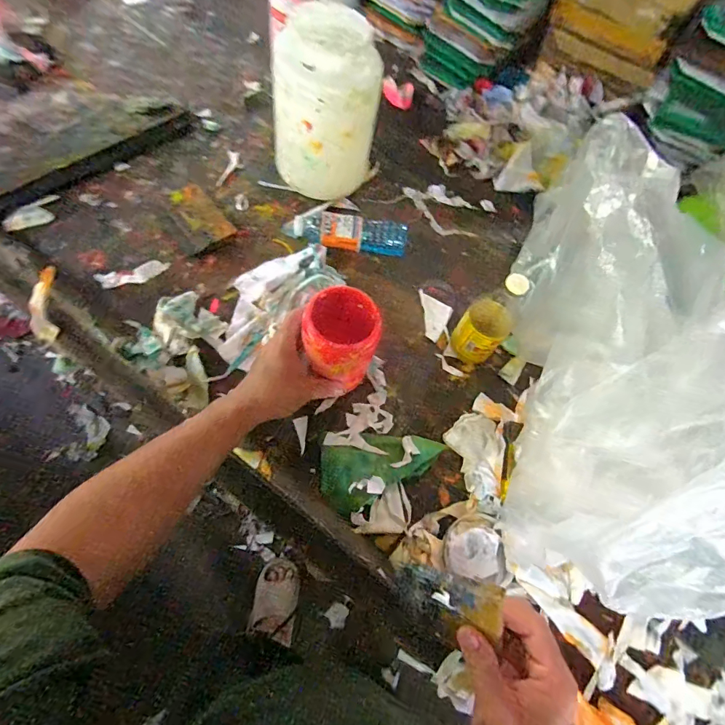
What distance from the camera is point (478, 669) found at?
0.325 meters

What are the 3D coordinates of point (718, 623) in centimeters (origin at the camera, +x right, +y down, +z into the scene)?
(43.7, 32.0, 50.8)

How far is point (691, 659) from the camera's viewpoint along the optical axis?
0.505 meters

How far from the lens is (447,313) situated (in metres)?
0.682

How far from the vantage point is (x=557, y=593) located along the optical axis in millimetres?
516

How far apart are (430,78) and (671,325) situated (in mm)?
870

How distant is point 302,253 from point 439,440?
0.363 meters

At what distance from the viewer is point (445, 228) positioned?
0.775 metres

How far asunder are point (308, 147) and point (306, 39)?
0.136 m

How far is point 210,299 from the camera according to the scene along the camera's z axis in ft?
2.161

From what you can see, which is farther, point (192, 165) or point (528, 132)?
point (528, 132)

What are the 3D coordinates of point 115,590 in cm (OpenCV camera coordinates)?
(-23.7, 21.8, 39.6)

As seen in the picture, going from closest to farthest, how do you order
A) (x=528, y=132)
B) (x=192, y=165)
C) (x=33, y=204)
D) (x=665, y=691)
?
(x=665, y=691) < (x=33, y=204) < (x=192, y=165) < (x=528, y=132)

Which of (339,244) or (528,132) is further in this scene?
(528,132)

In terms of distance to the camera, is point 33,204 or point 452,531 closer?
point 452,531

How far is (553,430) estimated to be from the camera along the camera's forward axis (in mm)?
471

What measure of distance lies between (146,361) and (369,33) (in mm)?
560

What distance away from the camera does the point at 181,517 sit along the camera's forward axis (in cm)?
44.7

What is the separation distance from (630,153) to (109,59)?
1.045 meters

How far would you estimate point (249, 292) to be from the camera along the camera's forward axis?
64.6 centimetres

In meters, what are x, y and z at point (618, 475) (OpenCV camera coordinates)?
(0.284, 0.126, 0.459)

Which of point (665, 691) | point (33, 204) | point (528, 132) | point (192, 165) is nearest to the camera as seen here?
point (665, 691)

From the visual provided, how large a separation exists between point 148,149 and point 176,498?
0.641 metres
